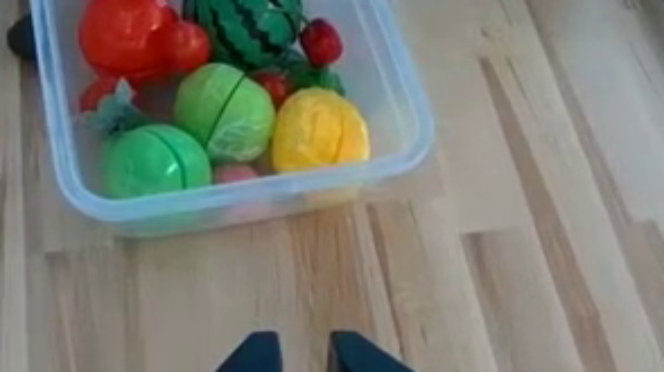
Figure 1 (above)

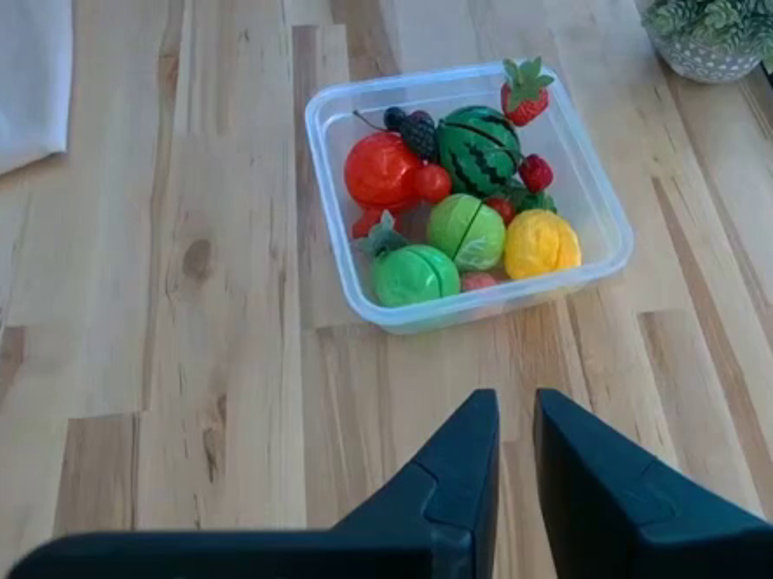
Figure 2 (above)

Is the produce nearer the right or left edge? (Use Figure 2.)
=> Right.
